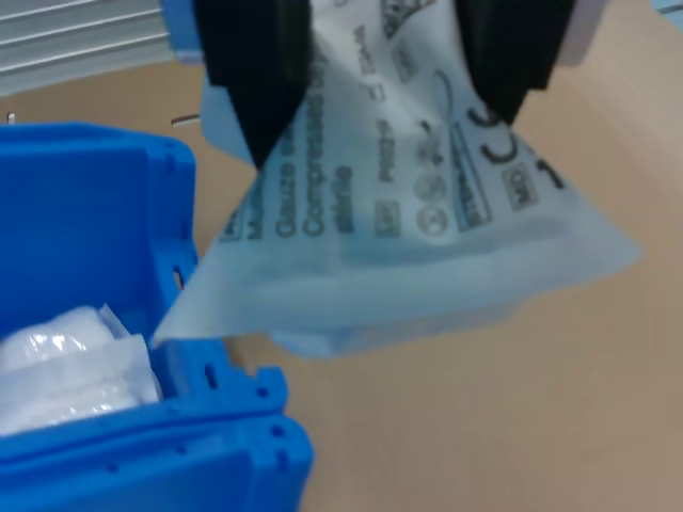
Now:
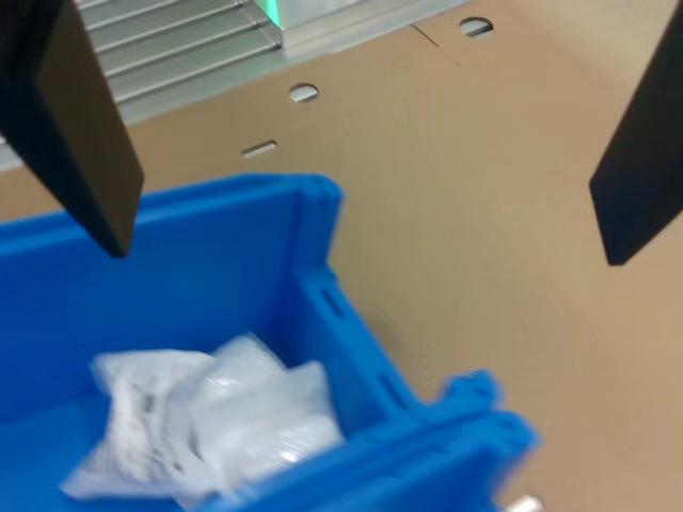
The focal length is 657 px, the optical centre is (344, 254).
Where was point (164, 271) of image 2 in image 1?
out of view
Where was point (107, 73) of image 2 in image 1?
[59, 28]
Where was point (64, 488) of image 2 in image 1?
out of view
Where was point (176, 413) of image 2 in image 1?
out of view
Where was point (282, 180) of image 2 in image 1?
[128, 137]
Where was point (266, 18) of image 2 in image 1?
out of view
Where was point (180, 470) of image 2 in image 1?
out of view
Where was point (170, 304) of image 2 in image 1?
[4, 258]
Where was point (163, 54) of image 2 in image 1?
[120, 16]
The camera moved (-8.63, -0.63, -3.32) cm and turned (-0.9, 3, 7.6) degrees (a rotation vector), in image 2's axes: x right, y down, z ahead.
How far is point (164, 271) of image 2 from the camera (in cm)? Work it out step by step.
In image 1: out of view, so can't triangulate
Depth ≈ 31.9 cm
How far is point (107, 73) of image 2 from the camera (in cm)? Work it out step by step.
In image 1: (59, 28)
Lens distortion: small
Corrected for the turn = (59, 28) rotated by (0.9, -3, -7.6) degrees = (-14, 54)
Shift in x = -14 − 107 = -121 px
Pixels from centre = -14 − 344 = -358 px
Depth = (focal length × move right − pixels from centre × move ahead) ÷ shift = (657 × (-8.63) − (-358) × (-3.32)) ÷ (-121) = (-5669.91 − 1188.56) ÷ (-121) = -6858.47 ÷ (-121) = 56.7 cm
